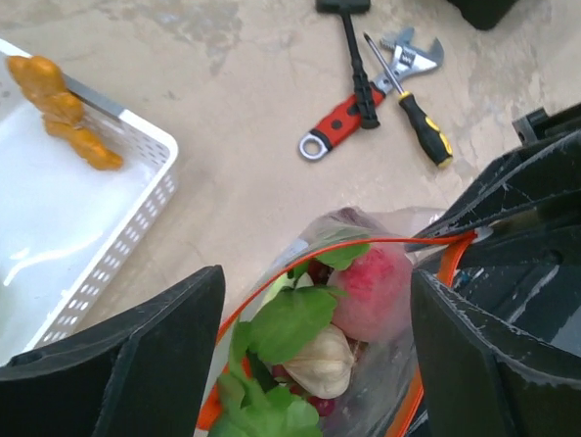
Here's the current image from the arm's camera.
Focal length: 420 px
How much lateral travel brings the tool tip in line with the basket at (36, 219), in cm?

29 cm left, roughly.

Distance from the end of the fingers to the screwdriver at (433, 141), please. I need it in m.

Around 0.39 m to the screwdriver at (433, 141).

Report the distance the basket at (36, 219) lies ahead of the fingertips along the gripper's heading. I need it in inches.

It's 7 in.

